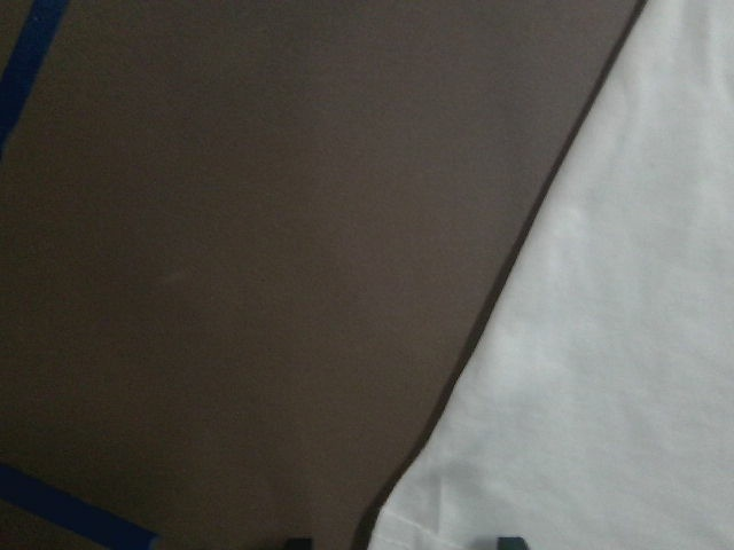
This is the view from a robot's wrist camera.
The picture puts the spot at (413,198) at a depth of 0.156 m.
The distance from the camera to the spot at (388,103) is 0.156 m.
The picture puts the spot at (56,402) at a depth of 0.159 m.
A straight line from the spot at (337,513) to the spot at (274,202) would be 0.093 m long.
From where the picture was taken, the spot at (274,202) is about 0.157 m away.
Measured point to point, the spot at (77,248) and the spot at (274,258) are 0.059 m apart.
